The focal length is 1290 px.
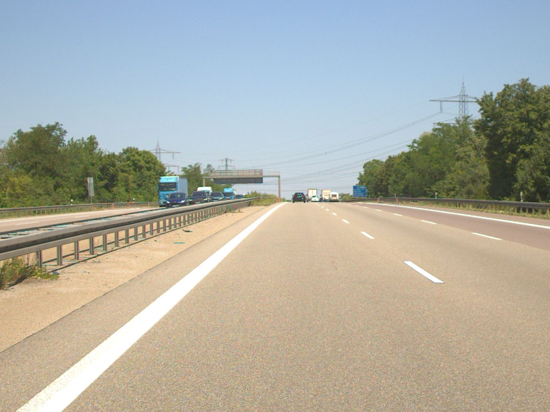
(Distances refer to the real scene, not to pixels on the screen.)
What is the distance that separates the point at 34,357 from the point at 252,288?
783 centimetres

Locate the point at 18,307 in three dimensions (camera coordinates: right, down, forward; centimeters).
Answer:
(-317, 125, 1610)

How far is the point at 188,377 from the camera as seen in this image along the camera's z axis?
1031 cm

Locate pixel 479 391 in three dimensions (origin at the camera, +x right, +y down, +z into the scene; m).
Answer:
(1.52, 1.37, 9.59)

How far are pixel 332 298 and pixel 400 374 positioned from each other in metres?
6.91

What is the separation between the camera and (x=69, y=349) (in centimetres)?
1190

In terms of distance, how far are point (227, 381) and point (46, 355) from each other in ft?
6.99

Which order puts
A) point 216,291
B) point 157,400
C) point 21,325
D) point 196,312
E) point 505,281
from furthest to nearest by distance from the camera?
point 505,281, point 216,291, point 196,312, point 21,325, point 157,400

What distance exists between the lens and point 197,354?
1154cm

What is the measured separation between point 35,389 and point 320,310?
21.2 ft

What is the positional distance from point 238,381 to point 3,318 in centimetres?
563

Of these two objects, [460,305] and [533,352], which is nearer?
[533,352]

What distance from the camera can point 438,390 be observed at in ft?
31.6

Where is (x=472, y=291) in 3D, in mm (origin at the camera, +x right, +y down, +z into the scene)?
(2843, 1221, 18585)

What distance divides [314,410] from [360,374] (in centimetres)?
163

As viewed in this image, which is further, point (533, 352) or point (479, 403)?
point (533, 352)

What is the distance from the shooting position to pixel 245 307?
1599cm

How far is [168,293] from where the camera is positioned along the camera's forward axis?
18121mm

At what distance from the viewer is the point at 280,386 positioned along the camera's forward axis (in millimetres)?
9745

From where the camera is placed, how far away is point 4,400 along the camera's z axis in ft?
29.7

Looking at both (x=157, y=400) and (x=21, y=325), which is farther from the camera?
(x=21, y=325)

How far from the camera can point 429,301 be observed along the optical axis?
1703cm

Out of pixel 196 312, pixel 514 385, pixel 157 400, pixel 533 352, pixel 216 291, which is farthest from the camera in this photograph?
pixel 216 291
